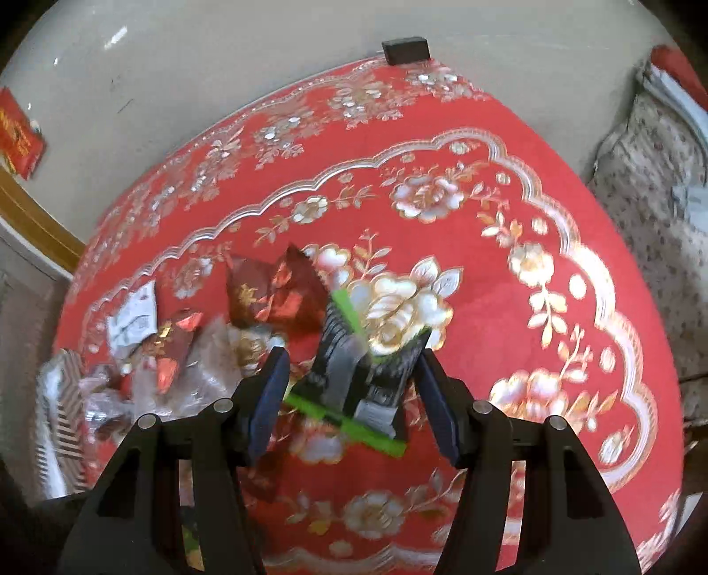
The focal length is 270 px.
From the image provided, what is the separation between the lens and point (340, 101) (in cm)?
28.0

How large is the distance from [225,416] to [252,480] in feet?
0.28

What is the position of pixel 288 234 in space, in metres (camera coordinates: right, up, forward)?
(-0.045, 0.040, 0.193)

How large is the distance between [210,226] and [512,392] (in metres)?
0.27

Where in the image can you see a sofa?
(655, 177)

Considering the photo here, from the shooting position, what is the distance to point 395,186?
183mm

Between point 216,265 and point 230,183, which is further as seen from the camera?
point 230,183

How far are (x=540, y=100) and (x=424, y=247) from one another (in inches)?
26.46

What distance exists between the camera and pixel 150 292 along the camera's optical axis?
20.6 centimetres

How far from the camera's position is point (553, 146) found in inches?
21.60

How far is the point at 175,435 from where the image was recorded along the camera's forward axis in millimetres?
61

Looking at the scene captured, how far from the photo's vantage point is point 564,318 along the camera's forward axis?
0.360 ft

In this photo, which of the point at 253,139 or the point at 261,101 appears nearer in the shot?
the point at 253,139

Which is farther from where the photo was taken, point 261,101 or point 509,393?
point 261,101

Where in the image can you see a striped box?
(58, 420)

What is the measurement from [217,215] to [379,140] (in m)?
0.17

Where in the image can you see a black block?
[406, 49]

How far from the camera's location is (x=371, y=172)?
7.77 inches

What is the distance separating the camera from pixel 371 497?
103mm

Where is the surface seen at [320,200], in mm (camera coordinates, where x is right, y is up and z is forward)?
(-23, 68, 200)
